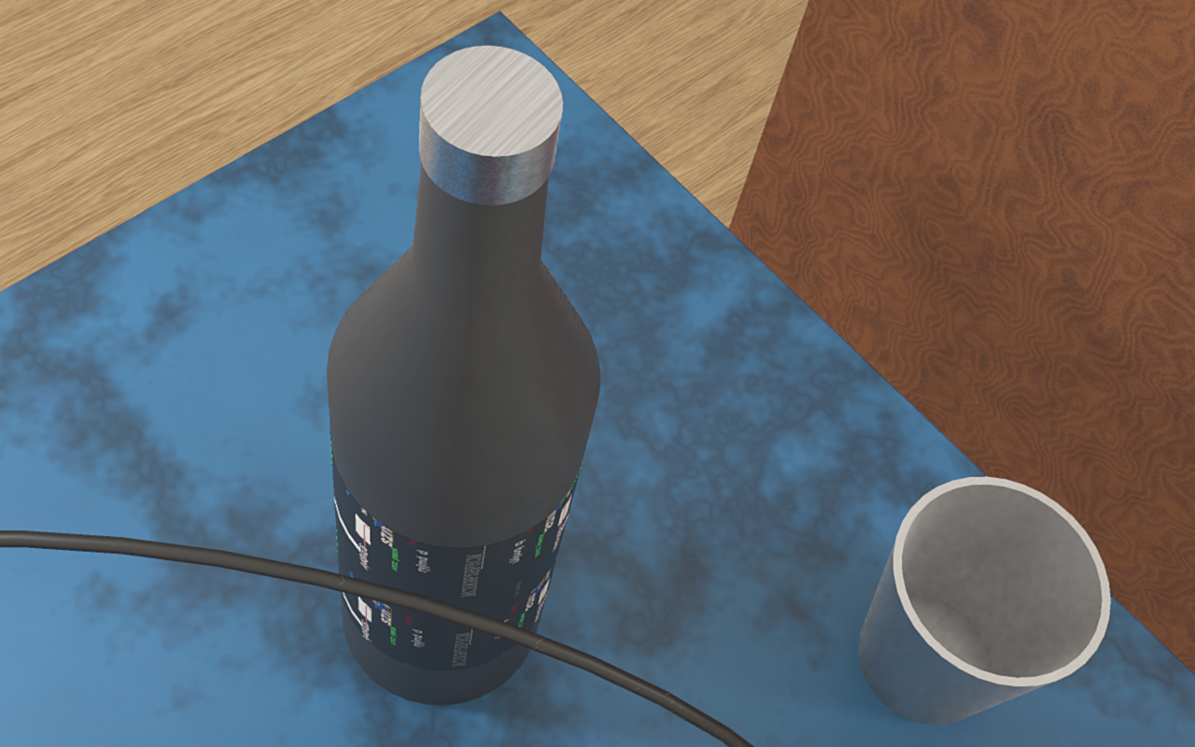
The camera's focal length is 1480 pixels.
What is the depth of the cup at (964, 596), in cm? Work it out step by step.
Actual span ≈ 9.5 cm
Edges: (859, 639), (1093, 544)
Span in pixels = √((1093 - 859)² + (639 - 544)²) = 253 px
Distance = focal length × actual span / span in pixels = 1480 × 9.5 / 253 = 55.6 cm
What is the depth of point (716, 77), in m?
1.669
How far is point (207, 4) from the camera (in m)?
1.627
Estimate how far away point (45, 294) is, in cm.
61.7
